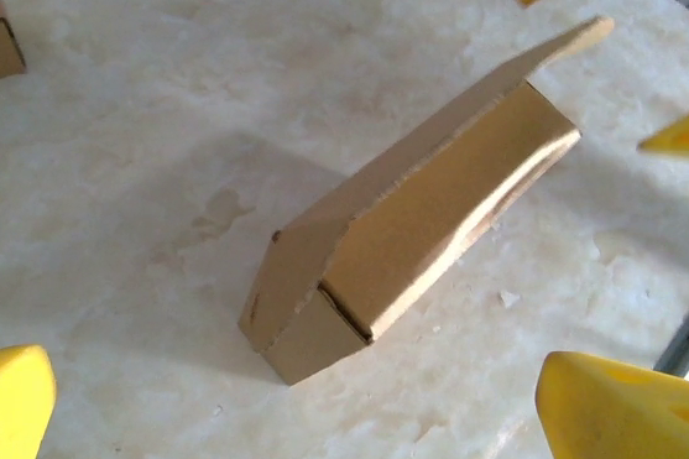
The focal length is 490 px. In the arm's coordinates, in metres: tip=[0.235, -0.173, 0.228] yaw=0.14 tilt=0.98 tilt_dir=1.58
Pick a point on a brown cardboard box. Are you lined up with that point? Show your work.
Brown cardboard box: at (342, 272)
Going straight down, the gripper lands at: (223, 436)
Gap right in the picture ~ 0.028 m
Gap up in the picture ~ 0.044 m
Picture right, in the arm's axes = (cos(yaw), sin(yaw)) = (cos(0.14), sin(0.14)) = (0.990, 0.140)
Picture up, in the arm's axes = (-sin(yaw), cos(yaw)) = (-0.140, 0.990)
Move = gap right * picture right + gap up * picture up = 0.028 * (0.990, 0.140) + 0.044 * (-0.140, 0.990) = (0.022, 0.047) m
New position = tip + move = (0.235, -0.173) + (0.022, 0.047) = (0.257, -0.126) m
Distance to move = sqrt(0.022**2 + 0.047**2) = 0.052 m
Lined up (within 0.02 m)? 0.052 >= 0.02, so no
